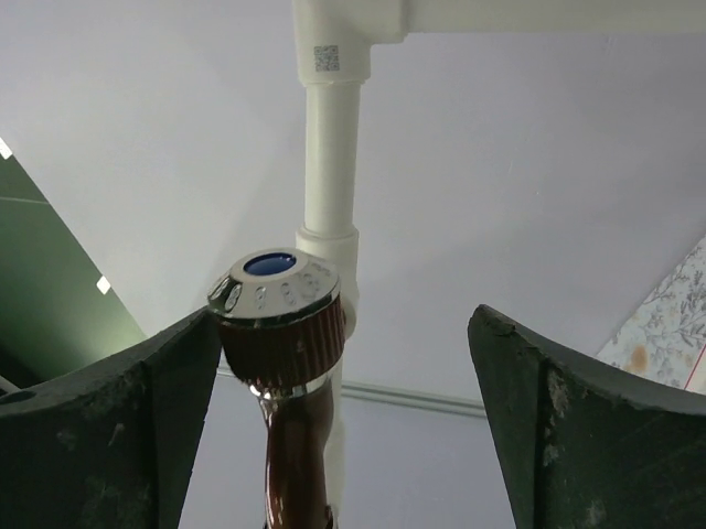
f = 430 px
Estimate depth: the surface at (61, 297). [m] roughly 1.322 meters
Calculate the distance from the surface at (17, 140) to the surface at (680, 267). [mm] roughly 911 millimeters
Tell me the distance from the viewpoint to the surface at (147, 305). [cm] roughly 91.5 centimeters
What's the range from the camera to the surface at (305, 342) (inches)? roughly 4.6 inches
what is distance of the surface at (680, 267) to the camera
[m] roughly 0.532 meters
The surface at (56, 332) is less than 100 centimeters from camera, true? no
